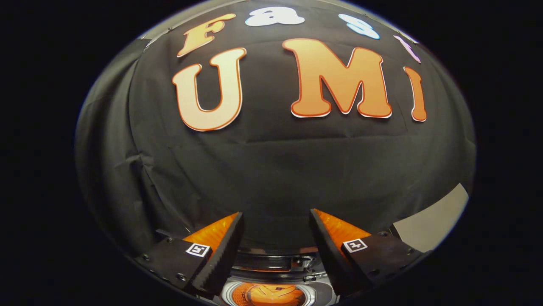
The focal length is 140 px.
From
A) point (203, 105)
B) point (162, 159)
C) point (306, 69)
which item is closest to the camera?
point (306, 69)

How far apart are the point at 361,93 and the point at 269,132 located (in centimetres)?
34.2

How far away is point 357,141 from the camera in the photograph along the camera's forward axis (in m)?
0.410

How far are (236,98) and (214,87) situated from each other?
3.93 inches

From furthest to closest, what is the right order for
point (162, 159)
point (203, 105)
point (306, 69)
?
point (162, 159), point (203, 105), point (306, 69)

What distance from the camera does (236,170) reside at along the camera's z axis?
51.3 centimetres

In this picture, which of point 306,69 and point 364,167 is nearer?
point 306,69

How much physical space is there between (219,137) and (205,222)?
64.2 centimetres

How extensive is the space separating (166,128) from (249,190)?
48.5 cm

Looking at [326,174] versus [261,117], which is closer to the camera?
[261,117]

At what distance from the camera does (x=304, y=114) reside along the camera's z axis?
0.393 meters

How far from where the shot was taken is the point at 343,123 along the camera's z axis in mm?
391

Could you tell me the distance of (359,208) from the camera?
529mm

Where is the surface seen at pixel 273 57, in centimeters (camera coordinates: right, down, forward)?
(-0.5, -36.0, 32.2)

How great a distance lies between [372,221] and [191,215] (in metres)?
1.046

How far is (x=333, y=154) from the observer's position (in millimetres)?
441

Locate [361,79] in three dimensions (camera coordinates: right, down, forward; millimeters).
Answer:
(281, -294, 314)

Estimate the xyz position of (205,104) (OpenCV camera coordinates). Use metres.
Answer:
(-0.243, -0.213, 0.405)

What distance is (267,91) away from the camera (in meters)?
0.374

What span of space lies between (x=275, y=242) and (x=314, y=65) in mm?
978

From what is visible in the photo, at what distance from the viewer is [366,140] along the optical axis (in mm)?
405

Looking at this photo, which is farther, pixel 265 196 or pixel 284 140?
pixel 265 196

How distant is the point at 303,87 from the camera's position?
1.171 ft
